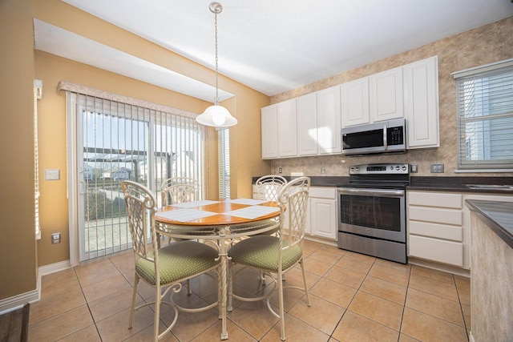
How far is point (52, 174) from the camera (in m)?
2.24
